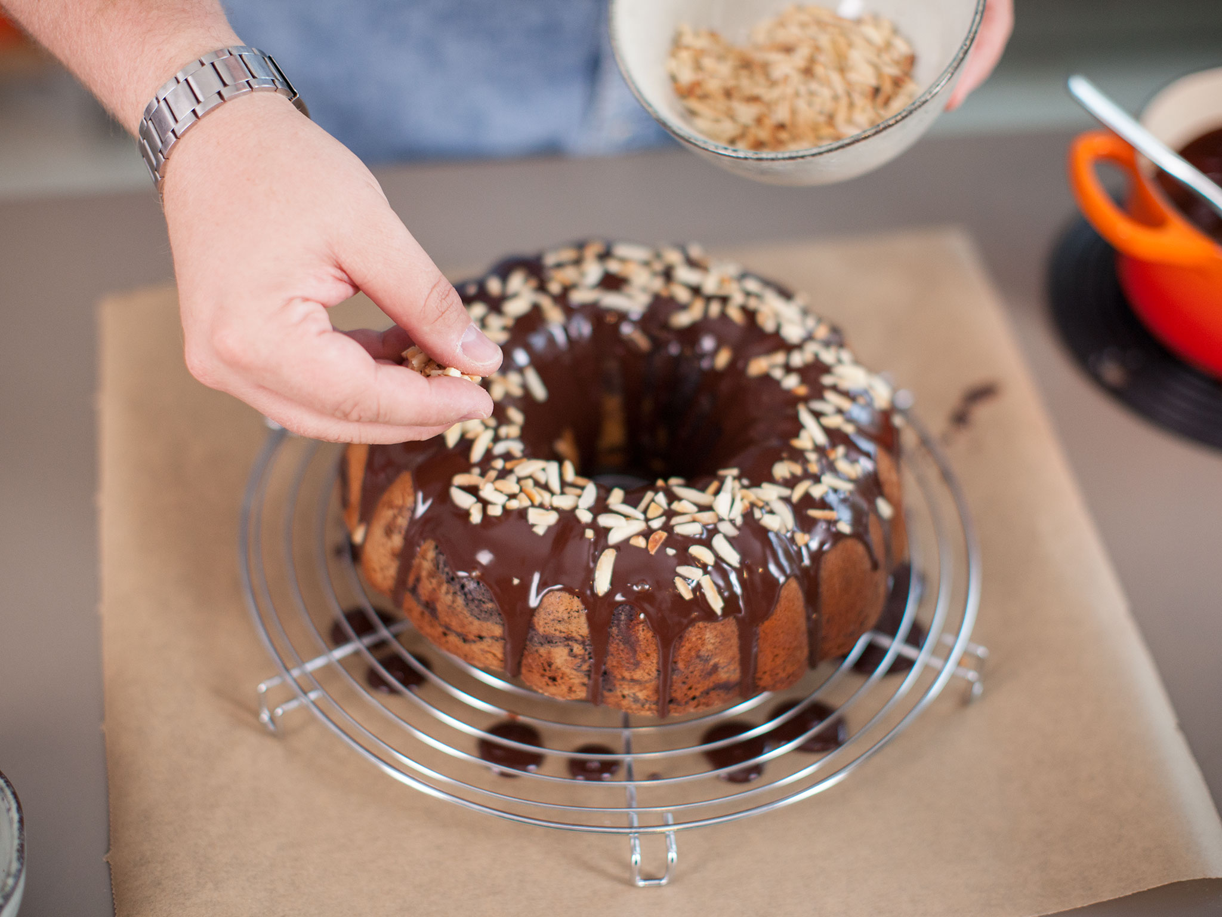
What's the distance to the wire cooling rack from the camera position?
The wire cooling rack sits about 589 millimetres away.
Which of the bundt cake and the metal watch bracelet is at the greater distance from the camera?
That's the bundt cake.
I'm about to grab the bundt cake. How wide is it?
I'd put it at 238 millimetres.
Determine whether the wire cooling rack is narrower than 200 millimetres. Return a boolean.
False
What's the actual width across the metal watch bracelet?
I'd say 19 millimetres.
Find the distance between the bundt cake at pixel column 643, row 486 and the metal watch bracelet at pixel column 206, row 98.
Roughly 237 millimetres.
